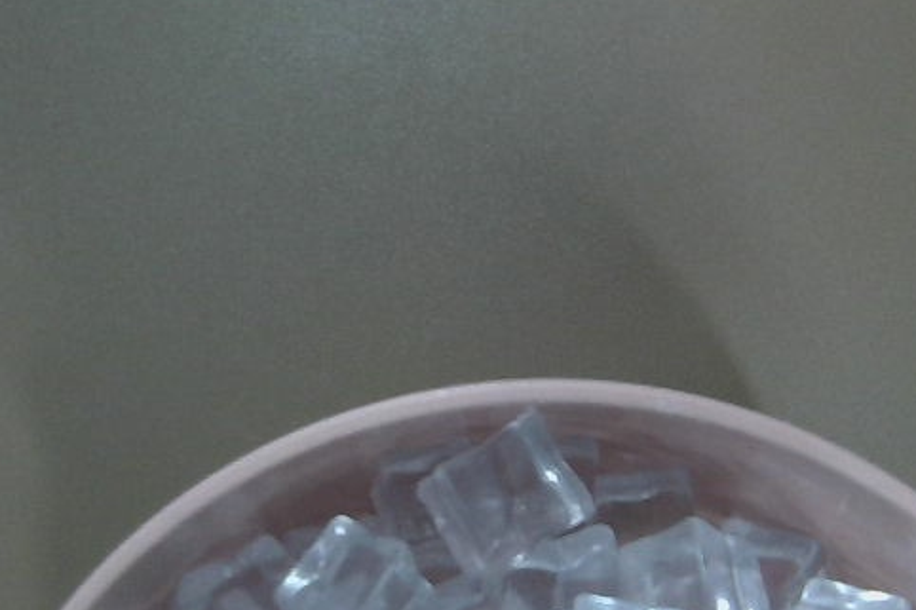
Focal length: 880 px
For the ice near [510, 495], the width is 3cm.
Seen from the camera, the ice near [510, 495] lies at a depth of 17cm.
